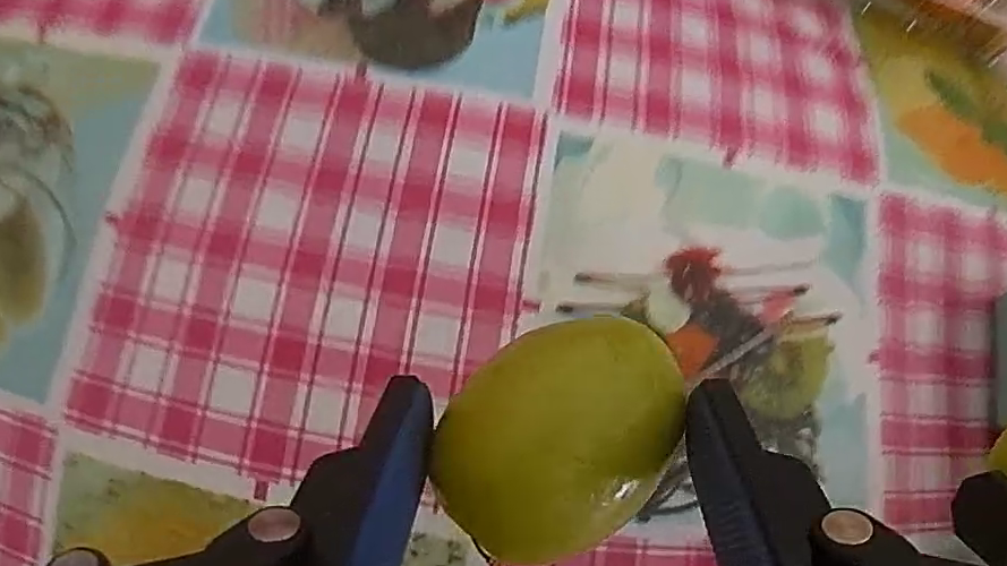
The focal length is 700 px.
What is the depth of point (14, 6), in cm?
19.4
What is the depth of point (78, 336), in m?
0.16
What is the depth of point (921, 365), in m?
0.22
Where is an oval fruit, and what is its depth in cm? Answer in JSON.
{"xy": [554, 442], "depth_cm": 10.5}
